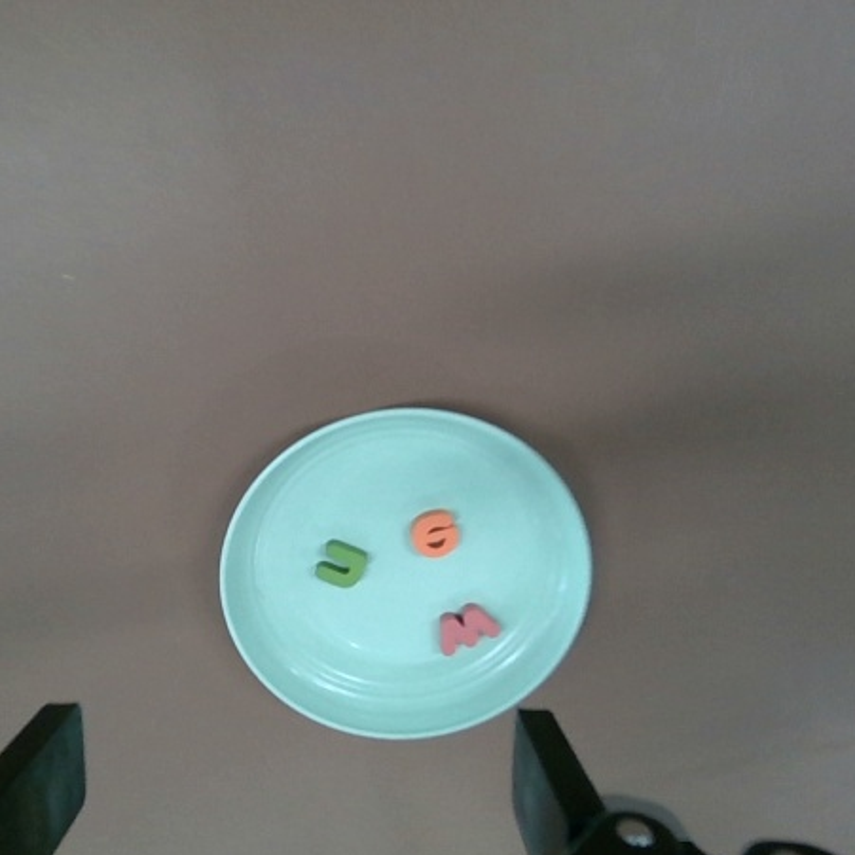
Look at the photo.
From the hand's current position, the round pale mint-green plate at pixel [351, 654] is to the right.
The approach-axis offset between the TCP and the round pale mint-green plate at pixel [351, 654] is 25.6 cm.
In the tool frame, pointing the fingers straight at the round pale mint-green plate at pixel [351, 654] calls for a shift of 1.2 cm to the right and 8.6 cm down.
